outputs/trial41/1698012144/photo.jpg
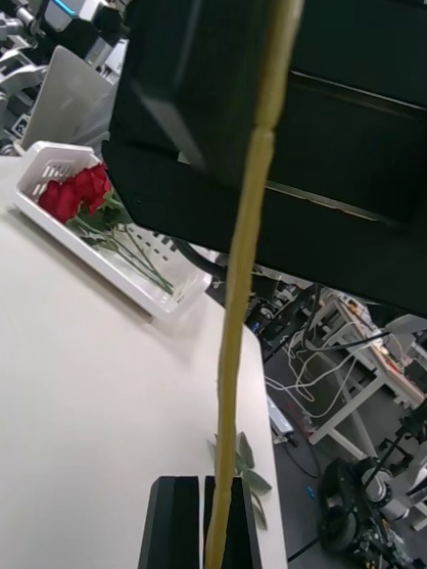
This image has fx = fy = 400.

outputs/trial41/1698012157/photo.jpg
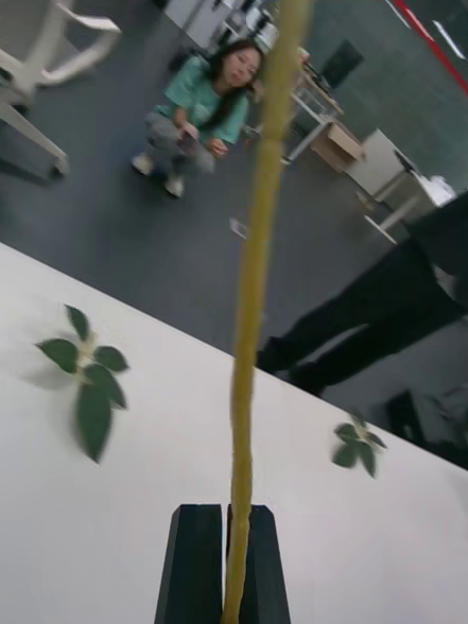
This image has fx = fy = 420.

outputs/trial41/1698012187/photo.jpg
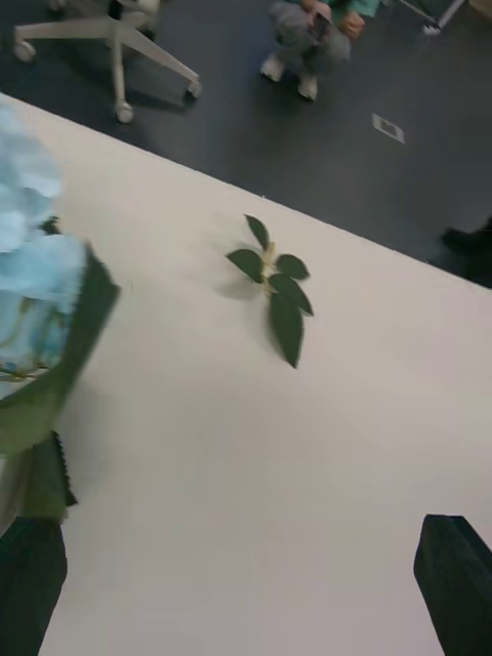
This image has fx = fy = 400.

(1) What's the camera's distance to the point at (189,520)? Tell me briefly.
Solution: Somewhere near 28.5 cm.
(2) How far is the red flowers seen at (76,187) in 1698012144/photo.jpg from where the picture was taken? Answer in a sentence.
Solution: It's about 70.1 cm away.
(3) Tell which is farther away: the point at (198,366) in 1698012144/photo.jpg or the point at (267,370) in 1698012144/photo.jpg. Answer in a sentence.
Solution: It would be the point at (267,370) in 1698012144/photo.jpg.
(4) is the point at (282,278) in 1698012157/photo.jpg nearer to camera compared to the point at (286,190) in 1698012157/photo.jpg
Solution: Yes.
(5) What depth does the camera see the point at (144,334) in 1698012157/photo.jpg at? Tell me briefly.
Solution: Looks like 51.9 cm.
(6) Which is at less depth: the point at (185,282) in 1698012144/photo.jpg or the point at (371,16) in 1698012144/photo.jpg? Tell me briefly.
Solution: The point at (371,16) in 1698012144/photo.jpg.
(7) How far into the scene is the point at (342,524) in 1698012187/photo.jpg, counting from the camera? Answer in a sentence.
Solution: The camera is 32.8 cm from the point at (342,524) in 1698012187/photo.jpg.
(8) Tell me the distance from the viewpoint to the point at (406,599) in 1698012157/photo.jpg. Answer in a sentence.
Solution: The point at (406,599) in 1698012157/photo.jpg sits about 55.0 cm away.
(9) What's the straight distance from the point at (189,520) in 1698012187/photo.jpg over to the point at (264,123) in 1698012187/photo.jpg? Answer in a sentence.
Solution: I'd say 184.6 cm.
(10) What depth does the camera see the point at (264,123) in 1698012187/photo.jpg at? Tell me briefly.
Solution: 179.2 cm.
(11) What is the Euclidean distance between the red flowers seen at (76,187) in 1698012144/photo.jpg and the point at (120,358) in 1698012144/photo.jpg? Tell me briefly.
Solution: Approximately 33.5 cm.
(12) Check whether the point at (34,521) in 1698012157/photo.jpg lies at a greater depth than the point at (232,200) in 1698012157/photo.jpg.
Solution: No.
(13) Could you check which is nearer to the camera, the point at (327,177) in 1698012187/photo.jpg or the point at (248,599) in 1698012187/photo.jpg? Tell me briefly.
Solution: The point at (248,599) in 1698012187/photo.jpg, by the look of it.
